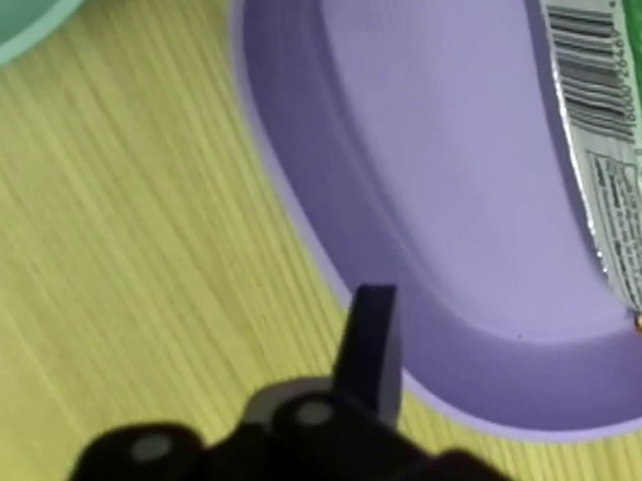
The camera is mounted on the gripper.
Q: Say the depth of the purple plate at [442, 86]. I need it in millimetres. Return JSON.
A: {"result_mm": 250}
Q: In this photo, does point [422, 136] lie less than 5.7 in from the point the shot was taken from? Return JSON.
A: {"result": false}
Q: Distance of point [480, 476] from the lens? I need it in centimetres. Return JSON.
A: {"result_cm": 9.5}
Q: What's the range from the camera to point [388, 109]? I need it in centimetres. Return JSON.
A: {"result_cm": 25.3}
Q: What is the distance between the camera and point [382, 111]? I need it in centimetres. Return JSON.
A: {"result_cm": 25.4}
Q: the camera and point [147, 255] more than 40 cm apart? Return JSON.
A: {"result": false}
